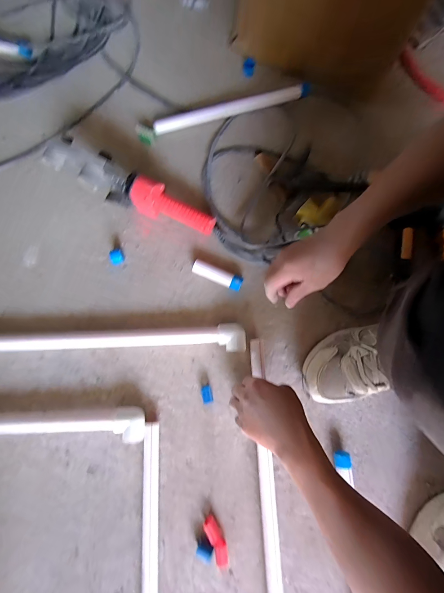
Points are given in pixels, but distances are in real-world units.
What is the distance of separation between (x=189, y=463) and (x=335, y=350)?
0.325 metres

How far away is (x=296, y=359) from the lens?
1.695 feet

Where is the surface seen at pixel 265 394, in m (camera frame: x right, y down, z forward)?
(0.064, 0.143, 0.396)

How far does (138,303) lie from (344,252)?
1.240 ft

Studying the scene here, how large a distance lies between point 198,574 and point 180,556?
42mm

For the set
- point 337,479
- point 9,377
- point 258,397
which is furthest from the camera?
point 9,377

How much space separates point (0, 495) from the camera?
0.455 m

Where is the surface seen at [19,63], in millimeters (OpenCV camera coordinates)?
(-492, -568, 657)

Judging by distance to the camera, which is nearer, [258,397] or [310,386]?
[258,397]

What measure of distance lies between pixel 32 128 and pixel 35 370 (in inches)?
20.17

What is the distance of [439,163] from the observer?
0.976 feet

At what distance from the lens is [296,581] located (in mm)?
443

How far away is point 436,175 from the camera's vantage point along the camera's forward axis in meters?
0.308

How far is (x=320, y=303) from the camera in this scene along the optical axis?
53.1cm

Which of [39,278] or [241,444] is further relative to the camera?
[39,278]

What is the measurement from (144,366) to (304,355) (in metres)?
0.304

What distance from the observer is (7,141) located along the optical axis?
589mm

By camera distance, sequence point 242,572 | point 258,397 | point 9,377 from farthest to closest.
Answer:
1. point 9,377
2. point 242,572
3. point 258,397

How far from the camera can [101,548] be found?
44.6 centimetres

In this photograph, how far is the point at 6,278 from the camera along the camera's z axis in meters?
0.556

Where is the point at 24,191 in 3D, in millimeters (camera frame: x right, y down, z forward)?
(-415, -220, 567)

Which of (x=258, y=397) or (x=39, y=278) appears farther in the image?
(x=39, y=278)

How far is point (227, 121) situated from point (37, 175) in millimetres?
434
